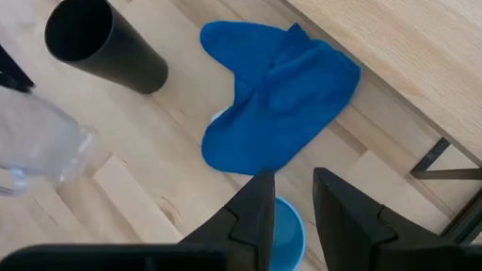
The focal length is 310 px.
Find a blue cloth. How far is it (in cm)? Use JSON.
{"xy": [297, 77], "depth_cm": 36.7}
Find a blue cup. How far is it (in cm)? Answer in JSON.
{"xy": [293, 229], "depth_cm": 34.4}
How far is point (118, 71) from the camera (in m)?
0.33
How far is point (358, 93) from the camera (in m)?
0.37
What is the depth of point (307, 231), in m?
0.35
